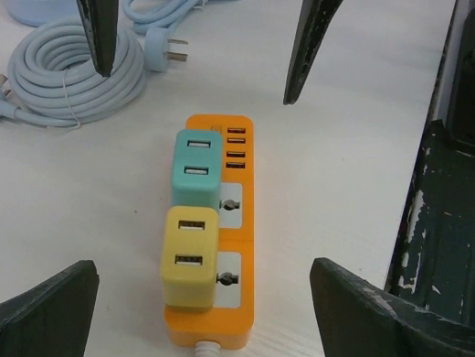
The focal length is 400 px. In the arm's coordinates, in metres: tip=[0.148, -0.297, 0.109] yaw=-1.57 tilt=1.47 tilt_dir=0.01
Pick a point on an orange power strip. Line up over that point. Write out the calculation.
Orange power strip: at (220, 324)
Where the gripper would land: (208, 325)
Error right in the picture ~ 0.006 m
Error up in the picture ~ 0.001 m
Picture right, in the arm's axes = (cos(yaw), sin(yaw)) = (cos(-1.57), sin(-1.57)) = (0.001, -1.000)
Picture up, in the arm's axes = (-sin(yaw), cos(yaw)) = (1.000, 0.001)
Move = error right * picture right + error up * picture up = 0.006 * (0.001, -1.000) + 0.001 * (1.000, 0.001) = (0.001, -0.006) m
Target = tip + move = (0.148, -0.297) + (0.001, -0.006) = (0.149, -0.303) m
Distance to move = sqrt(0.001**2 + (-0.006)**2) = 0.006 m
Lined up already (within 0.02 m)? 0.006 < 0.02, so yes
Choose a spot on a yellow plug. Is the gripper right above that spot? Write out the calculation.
Yellow plug: at (190, 244)
Where the gripper would land: (208, 325)
Error right in the picture ~ -0.008 m
Error up in the picture ~ 0.023 m
Picture right, in the arm's axes = (cos(yaw), sin(yaw)) = (cos(-1.57), sin(-1.57)) = (0.001, -1.000)
Picture up, in the arm's axes = (-sin(yaw), cos(yaw)) = (1.000, 0.001)
Move = error right * picture right + error up * picture up = -0.008 * (0.001, -1.000) + 0.023 * (1.000, 0.001) = (0.023, 0.008) m
Target = tip + move = (0.148, -0.297) + (0.023, 0.008) = (0.171, -0.289) m
Distance to move = sqrt(0.023**2 + 0.008**2) = 0.024 m
Lined up (within 0.02 m)? 0.024 >= 0.02, so no
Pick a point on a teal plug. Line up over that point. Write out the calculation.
Teal plug: at (195, 179)
Where the gripper would land: (208, 325)
Error right in the picture ~ -0.005 m
Error up in the picture ~ 0.060 m
Picture right, in the arm's axes = (cos(yaw), sin(yaw)) = (cos(-1.57), sin(-1.57)) = (0.001, -1.000)
Picture up, in the arm's axes = (-sin(yaw), cos(yaw)) = (1.000, 0.001)
Move = error right * picture right + error up * picture up = -0.005 * (0.001, -1.000) + 0.060 * (1.000, 0.001) = (0.060, 0.005) m
Target = tip + move = (0.148, -0.297) + (0.060, 0.005) = (0.208, -0.292) m
Distance to move = sqrt(0.060**2 + 0.005**2) = 0.060 m
Lined up already (within 0.02 m)? 0.060 >= 0.02, so no
